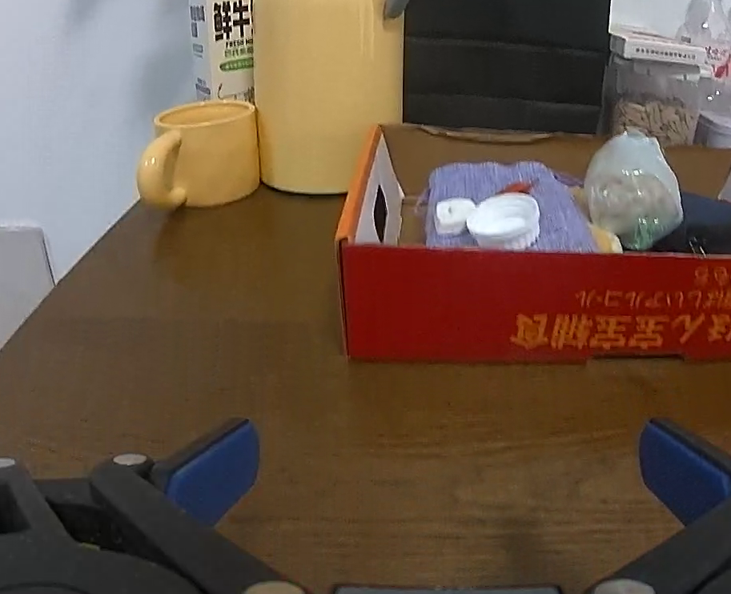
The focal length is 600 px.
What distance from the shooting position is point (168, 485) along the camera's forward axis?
0.105m

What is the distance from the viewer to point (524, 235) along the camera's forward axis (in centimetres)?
31.3

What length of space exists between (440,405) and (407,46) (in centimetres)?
44.4

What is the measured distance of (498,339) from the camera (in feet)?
0.988

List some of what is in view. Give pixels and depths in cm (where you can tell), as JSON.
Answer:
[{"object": "purple knit cloth", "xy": [458, 181], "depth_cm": 39.8}, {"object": "red cardboard box", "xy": [603, 314], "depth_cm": 28.7}, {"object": "clear bag", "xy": [635, 191]}, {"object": "dark pouch", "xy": [719, 223], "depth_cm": 30.7}, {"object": "bare wooden table", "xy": [150, 350], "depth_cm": 33.5}]

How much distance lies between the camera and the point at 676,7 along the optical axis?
62.5cm

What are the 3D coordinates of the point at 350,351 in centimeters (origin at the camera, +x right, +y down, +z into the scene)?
(-0.8, 2.8, 31.5)

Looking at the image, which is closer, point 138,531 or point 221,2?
point 138,531

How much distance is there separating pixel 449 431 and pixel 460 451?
0.015 meters

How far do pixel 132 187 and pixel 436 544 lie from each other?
29.79 inches

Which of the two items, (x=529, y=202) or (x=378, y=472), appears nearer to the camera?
(x=378, y=472)

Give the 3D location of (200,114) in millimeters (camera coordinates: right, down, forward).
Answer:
(-164, -173, 547)

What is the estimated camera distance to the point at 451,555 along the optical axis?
0.212m

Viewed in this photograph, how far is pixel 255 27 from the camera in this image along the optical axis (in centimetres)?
48.4

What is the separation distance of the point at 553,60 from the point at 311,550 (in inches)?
21.63

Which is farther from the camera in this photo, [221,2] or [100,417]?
[221,2]

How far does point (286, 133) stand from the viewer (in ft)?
1.666

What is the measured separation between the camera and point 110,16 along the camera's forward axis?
706 mm
